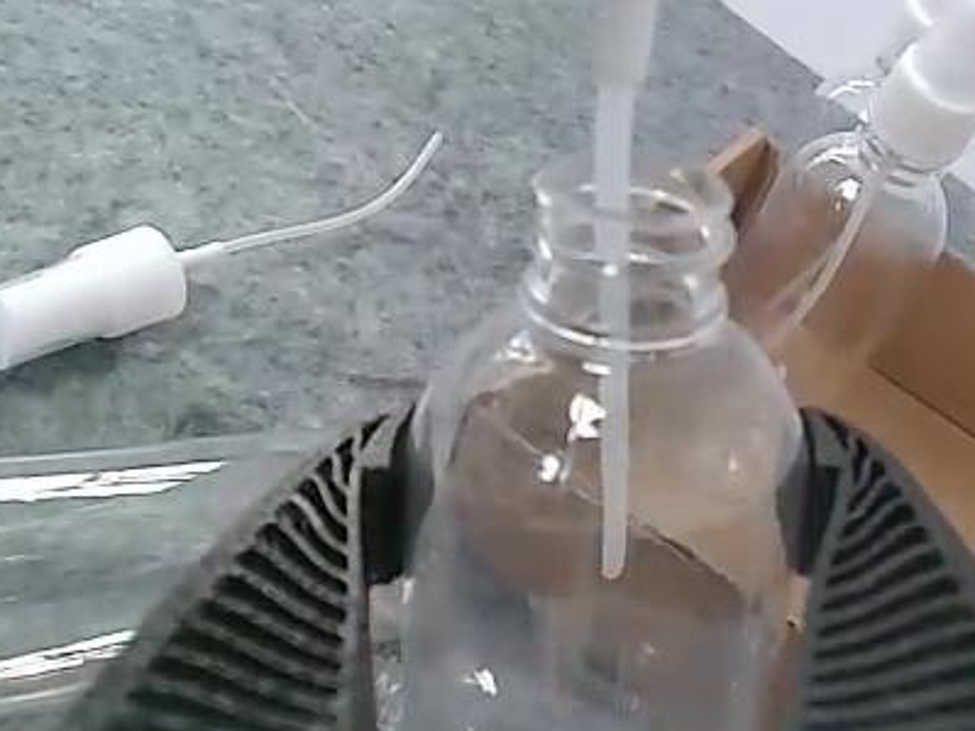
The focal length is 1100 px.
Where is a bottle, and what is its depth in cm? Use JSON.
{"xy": [558, 678], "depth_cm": 12.1}
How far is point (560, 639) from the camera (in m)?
0.119
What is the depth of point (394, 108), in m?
0.366
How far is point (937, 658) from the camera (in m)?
0.089
